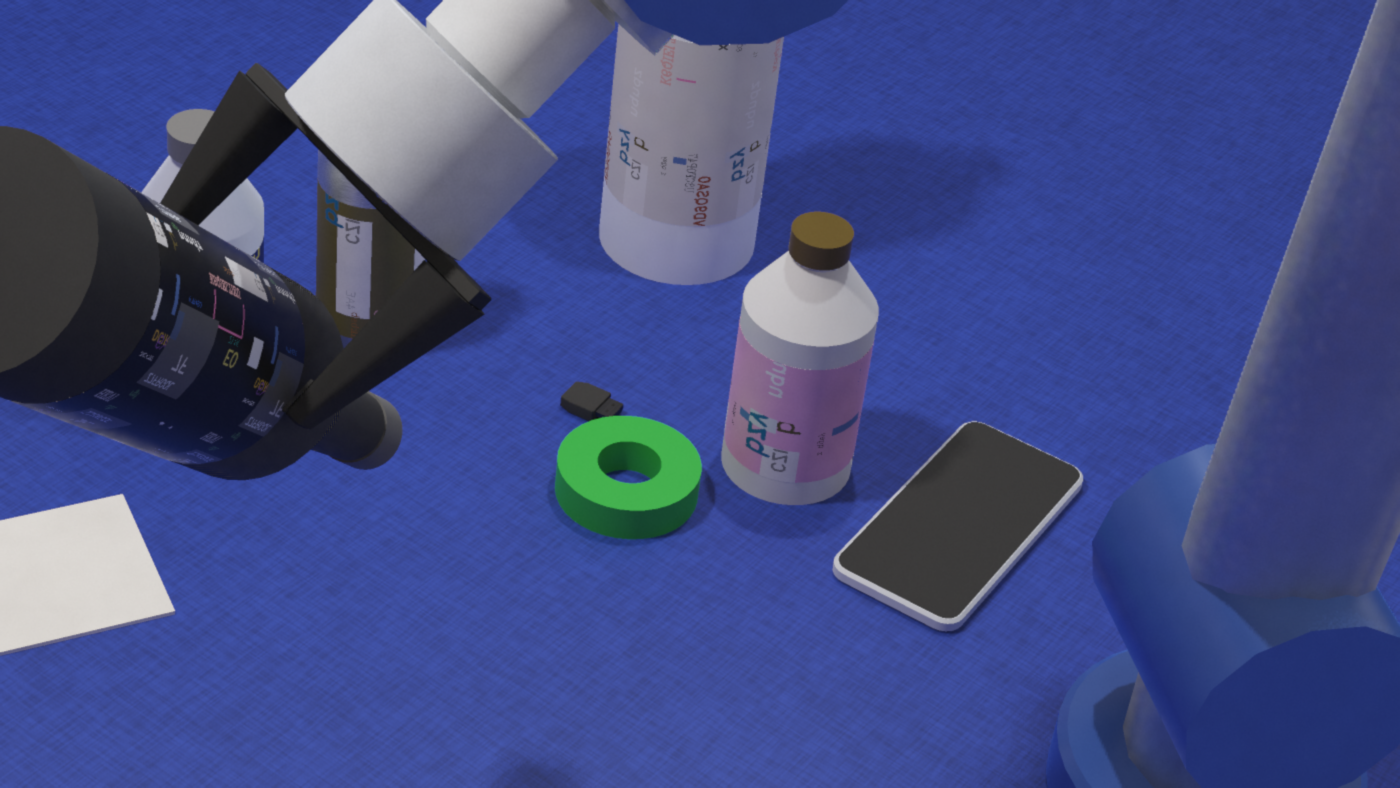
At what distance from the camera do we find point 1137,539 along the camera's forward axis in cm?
115.2

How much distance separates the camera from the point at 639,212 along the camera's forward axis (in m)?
1.47

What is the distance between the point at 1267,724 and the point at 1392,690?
0.05 m

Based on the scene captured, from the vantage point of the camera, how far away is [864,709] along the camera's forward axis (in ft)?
4.10

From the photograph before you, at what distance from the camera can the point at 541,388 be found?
140.7cm

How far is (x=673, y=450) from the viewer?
1.35 m

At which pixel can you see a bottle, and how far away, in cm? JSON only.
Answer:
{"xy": [800, 368], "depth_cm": 130.0}

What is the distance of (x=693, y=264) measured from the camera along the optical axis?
58.31 inches

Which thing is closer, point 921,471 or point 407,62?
point 407,62

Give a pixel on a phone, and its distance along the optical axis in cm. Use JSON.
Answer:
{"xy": [958, 526], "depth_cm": 134.3}

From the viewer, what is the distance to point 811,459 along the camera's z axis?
133.7 cm

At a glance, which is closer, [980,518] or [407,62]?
[407,62]

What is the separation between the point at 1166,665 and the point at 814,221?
0.30 m

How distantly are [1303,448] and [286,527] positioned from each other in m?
0.51

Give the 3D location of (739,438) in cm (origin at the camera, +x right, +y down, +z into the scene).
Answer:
(2.0, 2.2, 134.6)

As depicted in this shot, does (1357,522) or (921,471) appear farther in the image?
(921,471)

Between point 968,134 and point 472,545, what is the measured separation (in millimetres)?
484

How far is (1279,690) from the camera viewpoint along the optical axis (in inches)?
43.18

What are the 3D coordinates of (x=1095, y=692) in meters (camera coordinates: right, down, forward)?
(0.179, 0.135, 1.223)
